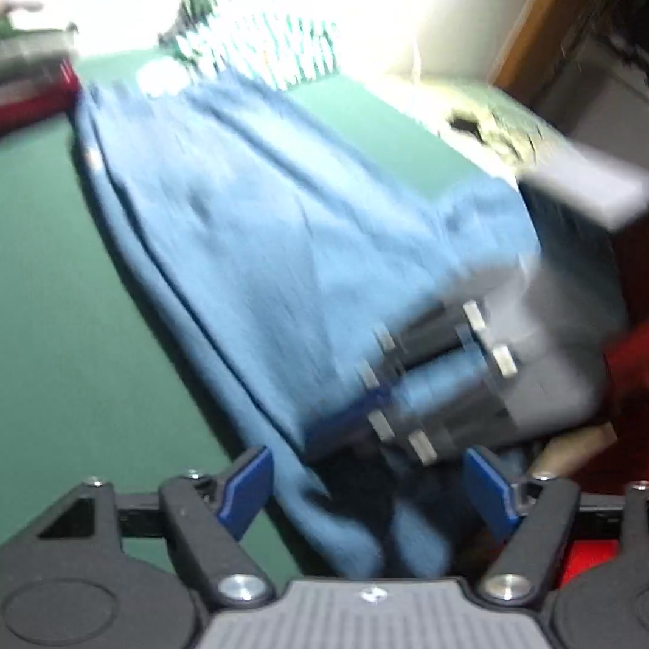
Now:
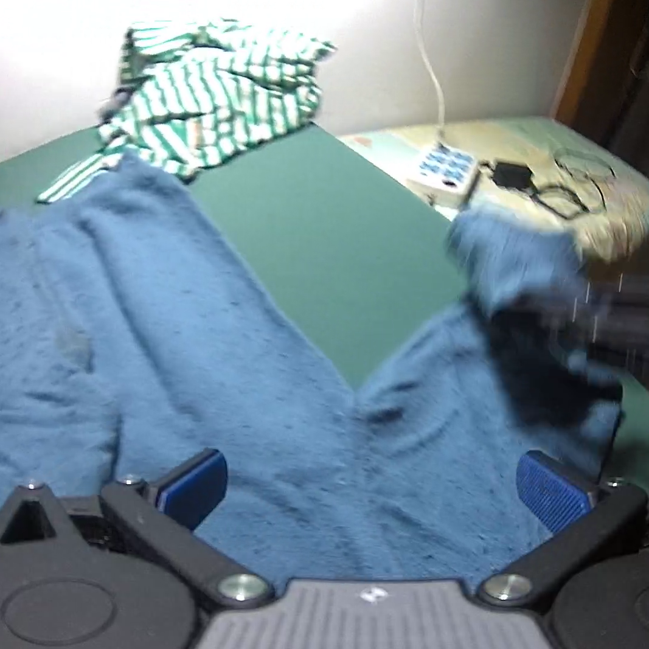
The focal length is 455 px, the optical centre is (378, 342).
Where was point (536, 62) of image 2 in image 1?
[484, 38]
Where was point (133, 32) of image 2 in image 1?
out of view
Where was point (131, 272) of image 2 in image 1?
[267, 140]
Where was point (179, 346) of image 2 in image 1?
[324, 181]
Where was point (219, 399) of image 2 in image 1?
[361, 208]
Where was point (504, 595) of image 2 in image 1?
on the gripper
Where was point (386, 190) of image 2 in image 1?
[405, 119]
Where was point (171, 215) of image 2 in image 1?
[274, 112]
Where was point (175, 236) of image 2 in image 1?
[282, 126]
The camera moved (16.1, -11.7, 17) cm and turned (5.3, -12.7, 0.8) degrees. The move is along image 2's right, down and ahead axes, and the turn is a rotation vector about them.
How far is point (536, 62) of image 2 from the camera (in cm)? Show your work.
In image 1: (484, 38)
Lens distortion: too large to triangulate
Depth ≈ 97.9 cm
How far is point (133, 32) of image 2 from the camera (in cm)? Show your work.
In image 1: out of view, so can't triangulate
Depth ≈ 41.6 cm
